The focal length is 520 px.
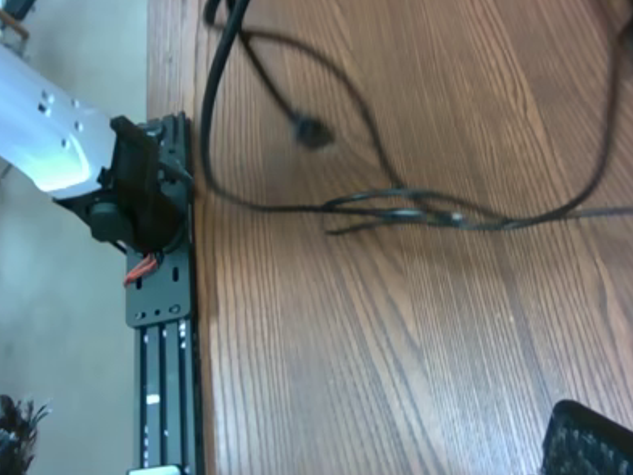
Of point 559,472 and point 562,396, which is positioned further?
point 562,396

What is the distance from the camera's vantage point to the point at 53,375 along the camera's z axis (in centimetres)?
160.0

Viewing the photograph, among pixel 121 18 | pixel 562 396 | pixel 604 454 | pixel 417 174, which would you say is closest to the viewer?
pixel 604 454

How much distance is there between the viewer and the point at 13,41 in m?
2.359

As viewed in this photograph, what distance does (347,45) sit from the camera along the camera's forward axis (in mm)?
616

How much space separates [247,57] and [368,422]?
45.2cm

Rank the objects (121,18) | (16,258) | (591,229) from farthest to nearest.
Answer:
1. (121,18)
2. (16,258)
3. (591,229)

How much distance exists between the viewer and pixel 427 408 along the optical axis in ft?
1.434

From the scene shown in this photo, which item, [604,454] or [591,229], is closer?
[604,454]

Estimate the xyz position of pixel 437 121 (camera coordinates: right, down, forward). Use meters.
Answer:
(0.124, -0.120, 0.544)

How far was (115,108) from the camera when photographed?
2.061 metres

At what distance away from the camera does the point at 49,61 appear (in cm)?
230.0

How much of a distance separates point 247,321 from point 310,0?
1.370 feet

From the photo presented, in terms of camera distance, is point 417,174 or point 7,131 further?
point 417,174

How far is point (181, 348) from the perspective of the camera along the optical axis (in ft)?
1.616

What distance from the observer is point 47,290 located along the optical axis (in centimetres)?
174.0

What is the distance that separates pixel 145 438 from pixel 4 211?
1.837 metres

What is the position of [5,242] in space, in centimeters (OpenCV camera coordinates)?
(-115.4, 1.8, 187.7)

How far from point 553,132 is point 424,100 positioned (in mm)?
131

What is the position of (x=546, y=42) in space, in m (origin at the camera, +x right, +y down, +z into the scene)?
(0.240, -0.204, 0.552)

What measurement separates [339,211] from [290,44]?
0.244 meters

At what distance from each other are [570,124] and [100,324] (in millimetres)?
1512

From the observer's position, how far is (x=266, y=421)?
1.520 feet
